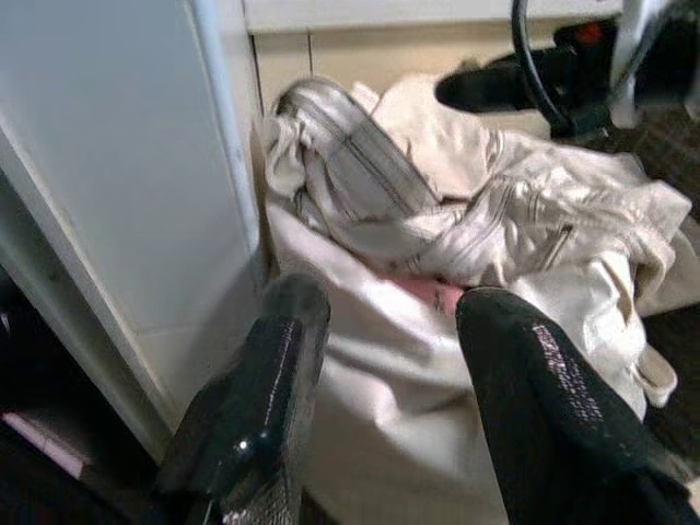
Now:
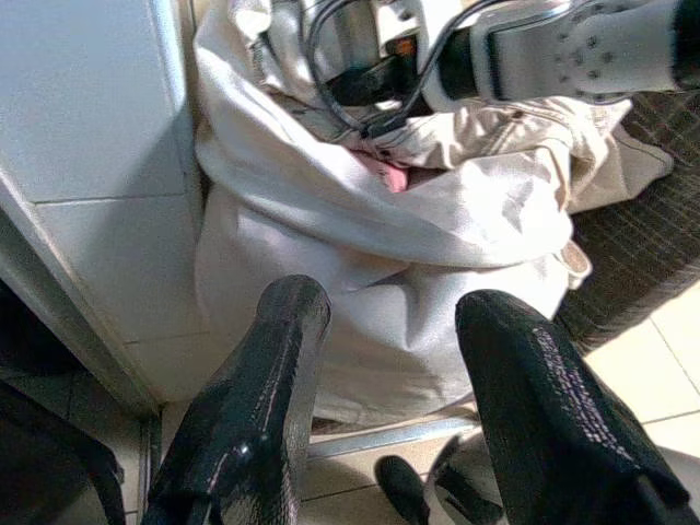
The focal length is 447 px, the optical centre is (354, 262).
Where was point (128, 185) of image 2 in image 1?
[213, 317]
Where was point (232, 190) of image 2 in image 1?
hidden
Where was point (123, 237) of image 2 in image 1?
[208, 361]
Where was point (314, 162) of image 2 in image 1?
[374, 303]
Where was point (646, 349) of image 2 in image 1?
out of view
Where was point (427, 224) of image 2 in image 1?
hidden
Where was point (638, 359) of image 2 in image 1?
out of view
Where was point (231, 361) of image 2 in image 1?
on the gripper
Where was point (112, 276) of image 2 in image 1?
hidden
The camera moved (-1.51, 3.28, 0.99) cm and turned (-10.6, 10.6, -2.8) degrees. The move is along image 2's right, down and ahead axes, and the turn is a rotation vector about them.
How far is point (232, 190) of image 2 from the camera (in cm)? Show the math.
Match in image 1: hidden, so can't triangulate
Estimated depth ≈ 28.1 cm
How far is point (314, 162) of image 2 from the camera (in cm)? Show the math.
Match in image 1: (374, 303)
Lens distortion: small
Without the rotation = (374, 303) rotated by (10.6, -10.6, 2.8) degrees = (291, 219)
Disparity in y = 219 − 162 = 57 px
Pixels from centre = 219 − 262 = -43 px
Depth = (focal length × move down − pixels from centre × move ahead) / disparity = (447 × 3.28 − (-43) × 0.99) / 57 = (1466.16 − (-42.57)) / 57 = 1508.73 / 57 = 26.5 cm
